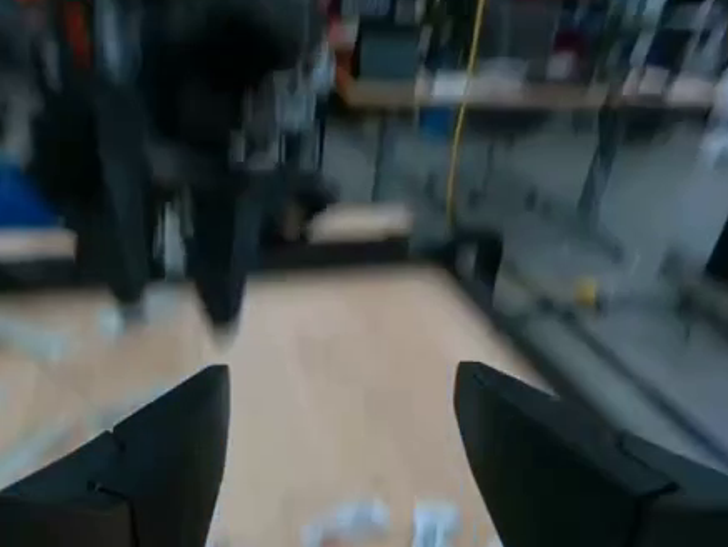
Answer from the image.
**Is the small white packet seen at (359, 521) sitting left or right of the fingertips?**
right

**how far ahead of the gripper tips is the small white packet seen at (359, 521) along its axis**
0.183 metres

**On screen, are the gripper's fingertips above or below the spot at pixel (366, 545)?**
above

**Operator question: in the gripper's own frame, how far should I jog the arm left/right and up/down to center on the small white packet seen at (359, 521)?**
0.035 metres to the right and 0.209 metres down

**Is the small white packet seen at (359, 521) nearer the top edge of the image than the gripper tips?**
no

